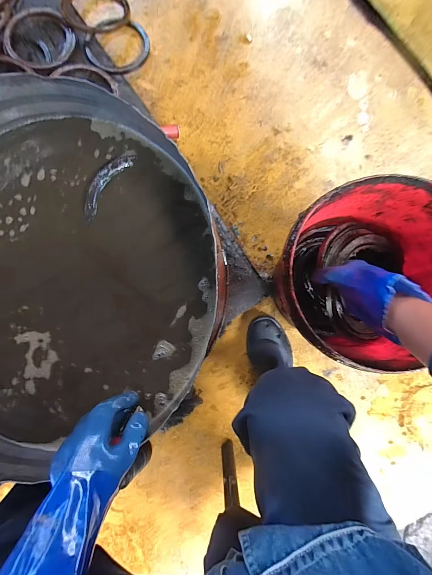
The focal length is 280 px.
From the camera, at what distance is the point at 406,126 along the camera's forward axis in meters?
0.759

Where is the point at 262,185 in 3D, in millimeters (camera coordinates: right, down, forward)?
(128, -281, 780)

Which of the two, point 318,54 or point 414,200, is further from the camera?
point 318,54

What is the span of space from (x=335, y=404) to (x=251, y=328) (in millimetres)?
434

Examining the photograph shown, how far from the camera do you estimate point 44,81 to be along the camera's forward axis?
1.394ft

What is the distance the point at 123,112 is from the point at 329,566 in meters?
0.579

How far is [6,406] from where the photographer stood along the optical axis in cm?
47.1

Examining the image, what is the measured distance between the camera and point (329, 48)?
31.68 inches

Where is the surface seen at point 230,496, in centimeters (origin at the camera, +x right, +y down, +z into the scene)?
(3.0, 42.0, 57.1)

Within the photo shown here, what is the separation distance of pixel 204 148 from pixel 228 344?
0.550m

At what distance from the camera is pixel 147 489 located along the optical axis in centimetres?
76.3

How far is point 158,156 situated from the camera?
47.9cm

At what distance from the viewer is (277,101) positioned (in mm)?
805

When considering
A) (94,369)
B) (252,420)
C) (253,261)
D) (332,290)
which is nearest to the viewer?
(252,420)

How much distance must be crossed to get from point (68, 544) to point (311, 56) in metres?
1.139

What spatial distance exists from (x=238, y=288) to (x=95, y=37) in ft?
2.882

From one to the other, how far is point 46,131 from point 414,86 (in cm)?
91.3

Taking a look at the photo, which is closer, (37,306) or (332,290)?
(37,306)

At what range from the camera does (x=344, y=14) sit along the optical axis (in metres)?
0.804

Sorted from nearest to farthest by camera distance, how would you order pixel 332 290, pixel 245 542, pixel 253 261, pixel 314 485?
1. pixel 245 542
2. pixel 314 485
3. pixel 332 290
4. pixel 253 261

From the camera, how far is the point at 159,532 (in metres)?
0.758

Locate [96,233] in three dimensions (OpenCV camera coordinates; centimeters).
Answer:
(-20.0, -9.1, 47.6)

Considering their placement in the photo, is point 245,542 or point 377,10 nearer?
point 245,542
